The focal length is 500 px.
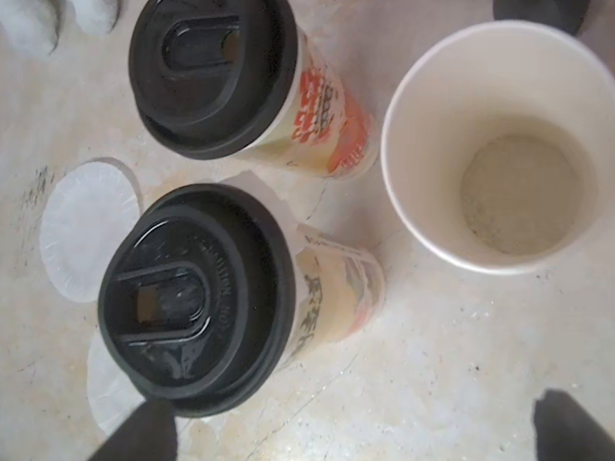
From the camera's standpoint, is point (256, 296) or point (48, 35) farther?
point (48, 35)

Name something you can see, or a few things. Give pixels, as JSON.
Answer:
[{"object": "open cups", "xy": [506, 145]}]

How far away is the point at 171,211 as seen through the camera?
21.7 centimetres

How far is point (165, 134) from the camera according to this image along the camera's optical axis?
24.1 cm

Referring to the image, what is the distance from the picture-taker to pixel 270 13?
0.726 feet

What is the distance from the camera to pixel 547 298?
32.1cm

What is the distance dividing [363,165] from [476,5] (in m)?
0.14

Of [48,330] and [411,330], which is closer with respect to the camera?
[411,330]

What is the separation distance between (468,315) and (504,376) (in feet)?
0.13

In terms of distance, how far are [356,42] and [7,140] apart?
0.41 metres

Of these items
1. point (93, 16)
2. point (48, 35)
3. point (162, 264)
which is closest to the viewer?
point (162, 264)

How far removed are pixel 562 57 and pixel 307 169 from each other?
0.557 feet

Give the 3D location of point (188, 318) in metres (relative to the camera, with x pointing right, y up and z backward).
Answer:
(-0.047, -0.032, -0.216)

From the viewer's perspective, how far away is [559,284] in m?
0.32

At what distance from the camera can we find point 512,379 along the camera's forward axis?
0.33m

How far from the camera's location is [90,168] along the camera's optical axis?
0.50 metres

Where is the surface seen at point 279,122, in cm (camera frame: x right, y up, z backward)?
(-1.2, 5.0, -24.0)

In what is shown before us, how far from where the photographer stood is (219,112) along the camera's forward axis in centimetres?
21.7
